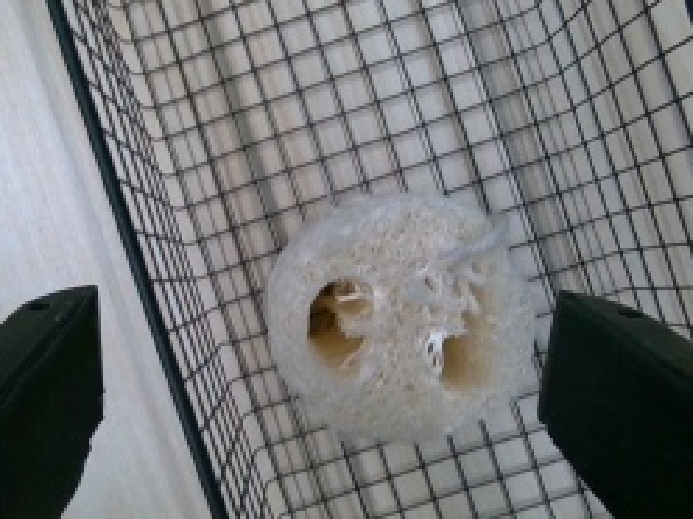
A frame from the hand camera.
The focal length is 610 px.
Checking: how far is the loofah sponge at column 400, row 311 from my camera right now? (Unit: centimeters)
The loofah sponge at column 400, row 311 sits about 14.2 cm away.
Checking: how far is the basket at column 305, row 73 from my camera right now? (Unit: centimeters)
The basket at column 305, row 73 sits about 22.3 cm away.
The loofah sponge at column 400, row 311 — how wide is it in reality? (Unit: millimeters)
Somewhere near 60 mm.
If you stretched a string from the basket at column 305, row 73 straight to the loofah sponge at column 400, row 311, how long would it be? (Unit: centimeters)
I'd say 11.7 cm.
